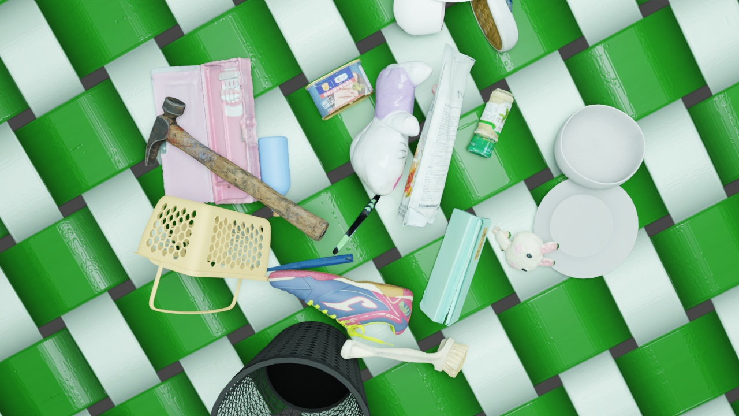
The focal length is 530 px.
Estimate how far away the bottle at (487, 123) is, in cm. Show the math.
Opposite edges: (506, 90), (478, 155)
True span across the view ≈ 11.6 cm
Span in pixels = √((506 - 478)² + (155 - 90)²) = 71 px
Depth = focal length × true span / span in pixels = 530 × 11.6 / 71 = 86.6 cm
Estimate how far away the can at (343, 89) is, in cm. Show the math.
Opposite edges: (314, 103), (366, 75)
True span across the view ≈ 9.6 cm
Span in pixels = √((366 - 314)² + (103 - 75)²) = 59 px
Depth = focal length × true span / span in pixels = 530 × 9.6 / 59 = 86.2 cm
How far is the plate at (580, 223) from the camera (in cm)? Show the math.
Opposite edges: (533, 229), (638, 229)
True span across the view ≈ 17.7 cm
Span in pixels = 638 - 533 = 105 px
Depth = focal length × true span / span in pixels = 530 × 17.7 / 105 = 89.3 cm
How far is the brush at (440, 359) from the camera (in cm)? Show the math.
Opposite edges: (346, 340), (464, 360)
True span across the view ≈ 18.7 cm
Span in pixels = √((464 - 346)² + (360 - 340)²) = 120 px
Depth = focal length × true span / span in pixels = 530 × 18.7 / 120 = 82.6 cm
